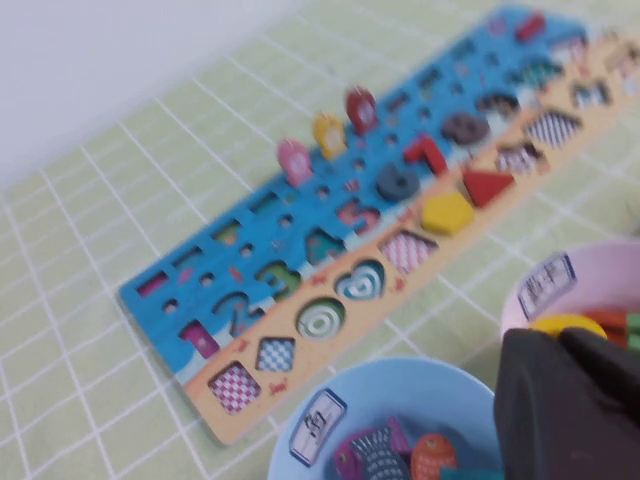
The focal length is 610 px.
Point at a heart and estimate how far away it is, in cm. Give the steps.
Position in the image: (363, 284)
Endpoints: (338, 281), (383, 281)
Size in pixels = 383 − 338 = 45 px
Physical size ≈ 3.2 cm
Depth = focal length × physical size / size in pixels = 610 × 3.2 / 45 = 43.4 cm
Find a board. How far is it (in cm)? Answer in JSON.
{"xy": [278, 285], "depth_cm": 43.1}
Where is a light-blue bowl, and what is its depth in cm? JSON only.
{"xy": [434, 397], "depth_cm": 31.2}
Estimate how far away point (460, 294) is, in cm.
38.6
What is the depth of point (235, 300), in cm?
43.2
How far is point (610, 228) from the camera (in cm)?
39.0
